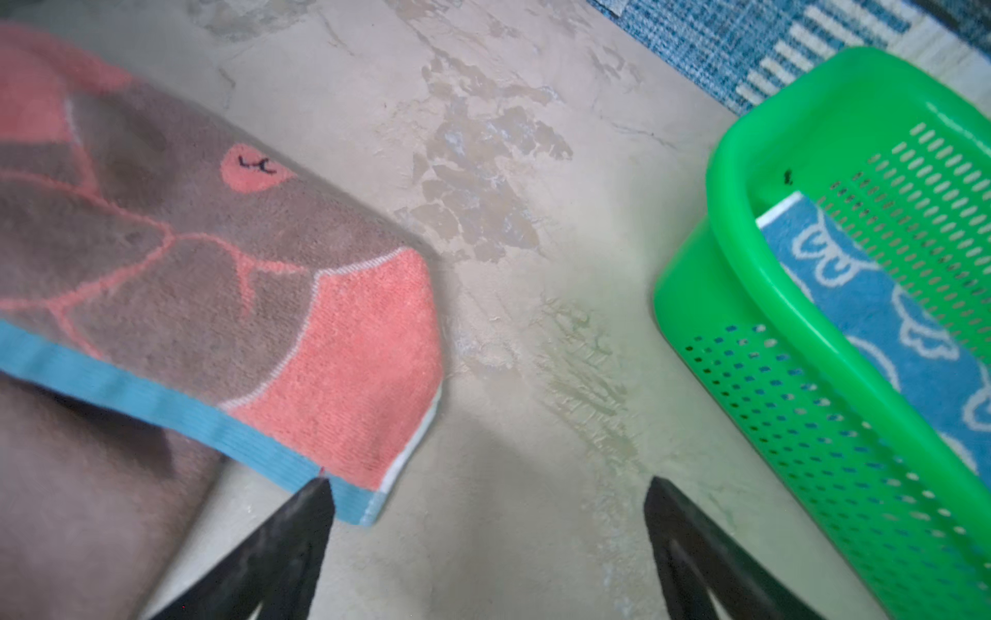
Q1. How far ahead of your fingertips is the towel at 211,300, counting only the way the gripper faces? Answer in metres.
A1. 0.072m

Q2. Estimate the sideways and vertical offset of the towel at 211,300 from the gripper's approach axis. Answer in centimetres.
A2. 11.5cm to the left, 2.3cm up

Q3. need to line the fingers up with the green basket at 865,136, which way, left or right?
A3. right

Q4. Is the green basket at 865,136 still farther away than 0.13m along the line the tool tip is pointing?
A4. yes

